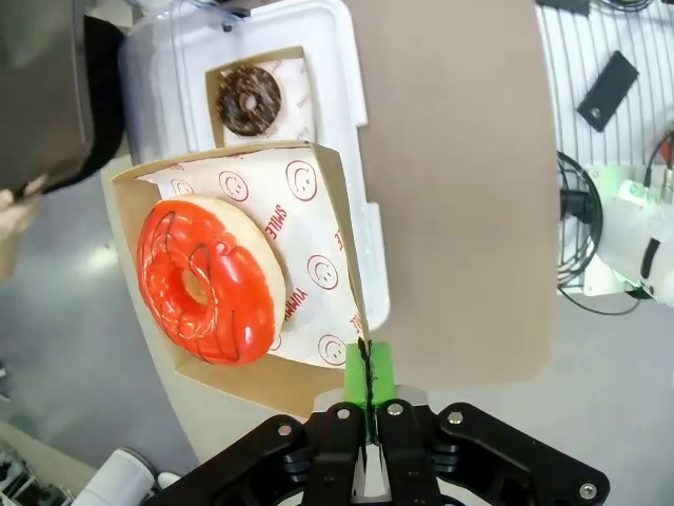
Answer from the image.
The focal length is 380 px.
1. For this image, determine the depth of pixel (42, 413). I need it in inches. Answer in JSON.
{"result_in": 103.8}
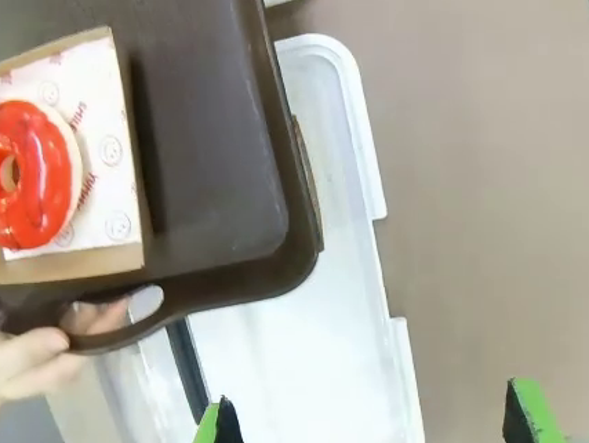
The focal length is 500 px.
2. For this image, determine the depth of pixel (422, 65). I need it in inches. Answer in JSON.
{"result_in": 17.6}
